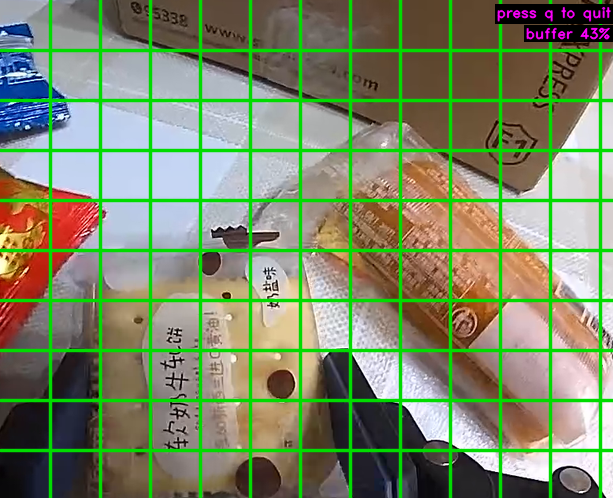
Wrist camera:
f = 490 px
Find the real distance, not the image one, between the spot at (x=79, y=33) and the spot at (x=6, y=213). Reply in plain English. About 0.141 meters.
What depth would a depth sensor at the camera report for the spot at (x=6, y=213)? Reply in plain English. Approximately 0.129 meters.
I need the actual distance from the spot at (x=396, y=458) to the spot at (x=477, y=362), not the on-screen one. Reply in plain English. The distance is about 0.059 meters.
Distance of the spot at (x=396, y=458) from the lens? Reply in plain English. I'd say 0.081 meters.
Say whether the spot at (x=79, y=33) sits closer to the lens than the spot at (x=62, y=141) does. No
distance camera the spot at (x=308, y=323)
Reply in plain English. The depth is 0.119 meters.
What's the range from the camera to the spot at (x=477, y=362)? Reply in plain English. Depth: 0.130 meters.
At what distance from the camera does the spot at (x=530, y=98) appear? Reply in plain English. About 0.160 meters.
